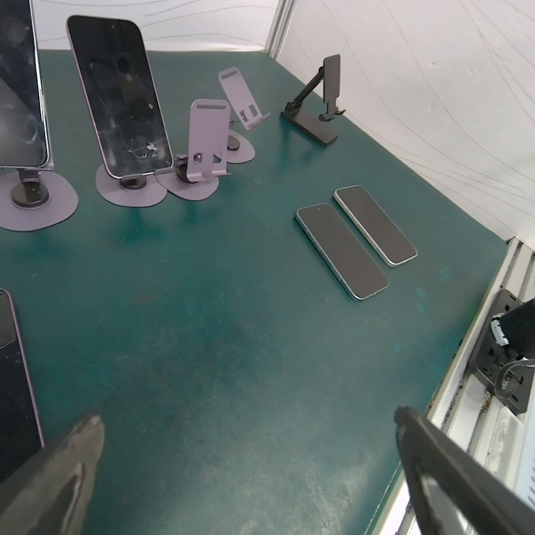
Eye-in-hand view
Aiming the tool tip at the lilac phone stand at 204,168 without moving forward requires 0.048 meters to the left and 0.013 meters up.
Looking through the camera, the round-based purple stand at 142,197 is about 0.368 meters away.
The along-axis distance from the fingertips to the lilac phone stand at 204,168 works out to 0.319 meters.
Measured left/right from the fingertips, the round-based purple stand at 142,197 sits 0.124 meters to the left.
